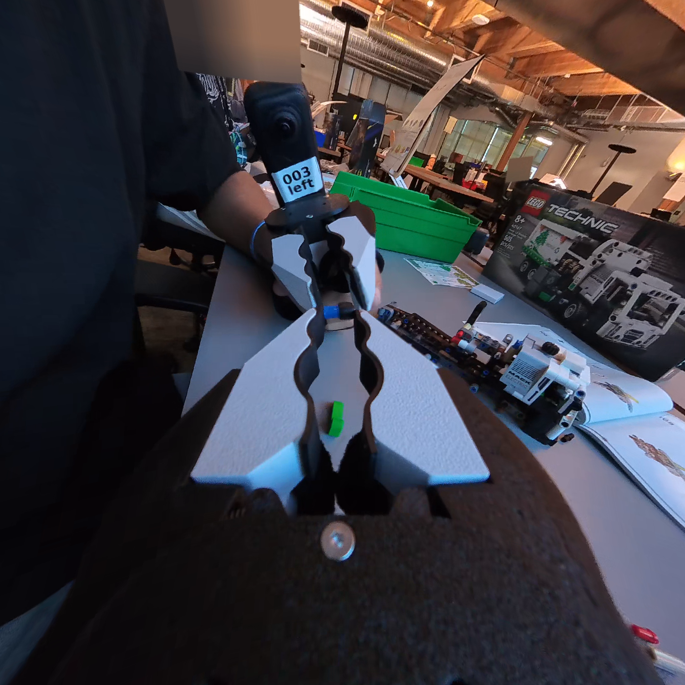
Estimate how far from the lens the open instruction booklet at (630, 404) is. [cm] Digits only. 31.7
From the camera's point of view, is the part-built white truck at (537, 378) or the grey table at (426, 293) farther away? grey table
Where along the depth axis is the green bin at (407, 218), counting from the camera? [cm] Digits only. 57.5
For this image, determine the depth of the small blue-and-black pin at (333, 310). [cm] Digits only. 14.5
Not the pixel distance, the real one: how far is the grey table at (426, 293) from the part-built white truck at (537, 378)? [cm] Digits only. 26.0
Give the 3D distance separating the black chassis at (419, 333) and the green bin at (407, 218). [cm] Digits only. 34.6
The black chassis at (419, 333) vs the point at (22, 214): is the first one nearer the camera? No
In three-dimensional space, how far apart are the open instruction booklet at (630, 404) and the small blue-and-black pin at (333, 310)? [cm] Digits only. 37.4
